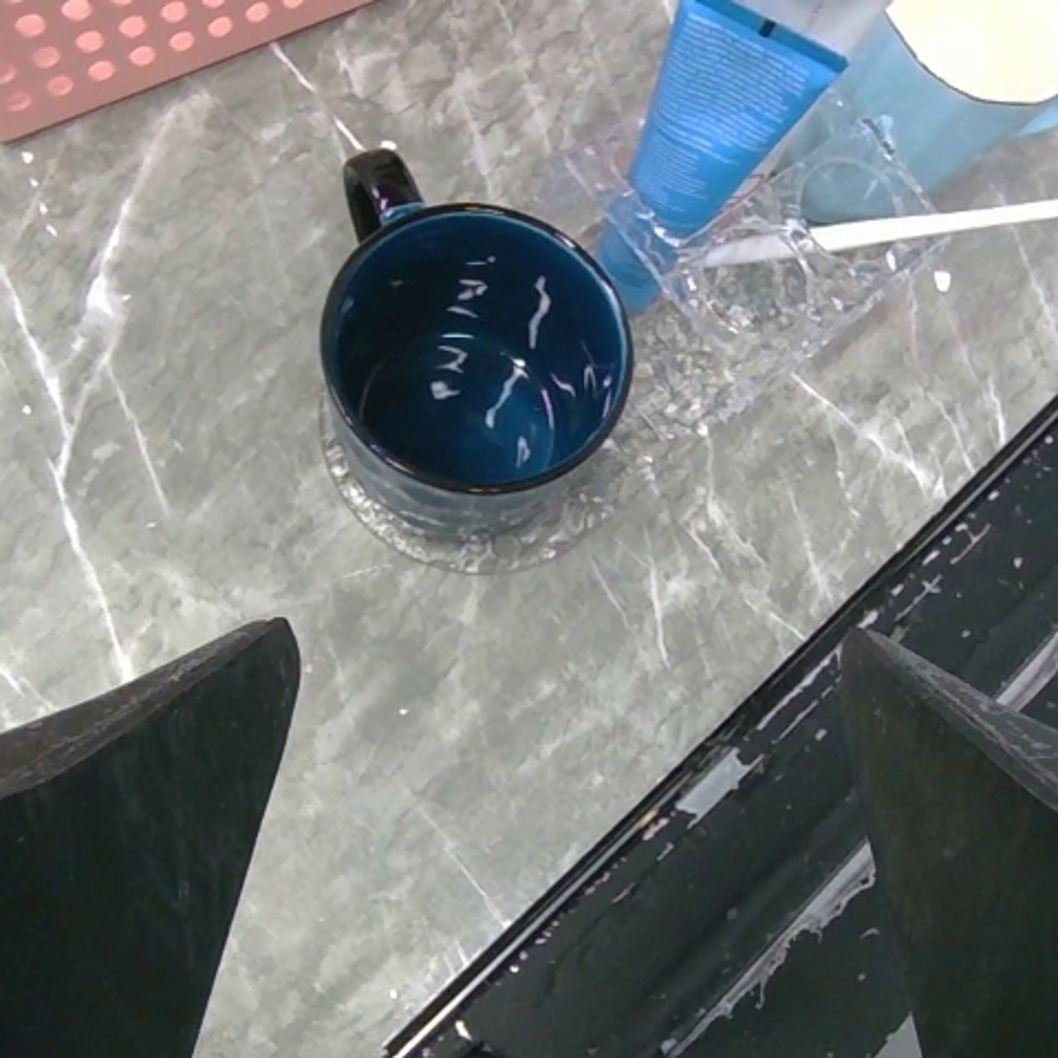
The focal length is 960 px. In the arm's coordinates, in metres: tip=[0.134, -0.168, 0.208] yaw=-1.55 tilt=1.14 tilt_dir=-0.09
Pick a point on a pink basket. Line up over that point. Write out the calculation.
Pink basket: at (38, 60)
Where the gripper would land: (445, 712)
Error right in the image ~ -0.148 m
Error up in the image ~ 0.203 m
Image right, in the arm's axes = (cos(yaw), sin(yaw)) = (cos(-1.55), sin(-1.55)) = (0.021, -1.000)
Image up, in the arm's axes = (-sin(yaw), cos(yaw)) = (1.000, 0.021)
Move = error right * image right + error up * image up = -0.148 * (0.021, -1.000) + 0.203 * (1.000, 0.021) = (0.200, 0.152) m
New position = tip + move = (0.134, -0.168) + (0.200, 0.152) = (0.334, -0.016) m
Length of the move = sqrt(0.200**2 + 0.152**2) = 0.251 m
Lined up before moving (within 0.02 m)? 0.251 >= 0.02, so no
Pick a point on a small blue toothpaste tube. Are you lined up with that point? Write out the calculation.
Small blue toothpaste tube: at (746, 76)
Where the gripper would land: (445, 712)
Error right in the image ~ 0.057 m
Error up in the image ~ 0.160 m
Image right, in the arm's axes = (cos(yaw), sin(yaw)) = (cos(-1.55), sin(-1.55)) = (0.021, -1.000)
Image up, in the arm's axes = (-sin(yaw), cos(yaw)) = (1.000, 0.021)
Move = error right * image right + error up * image up = 0.057 * (0.021, -1.000) + 0.160 * (1.000, 0.021) = (0.161, -0.054) m
New position = tip + move = (0.134, -0.168) + (0.161, -0.054) = (0.295, -0.222) m
Length of the move = sqrt(0.161**2 + (-0.054)**2) = 0.170 m
Lined up (within 0.02 m)? 0.170 >= 0.02, so no
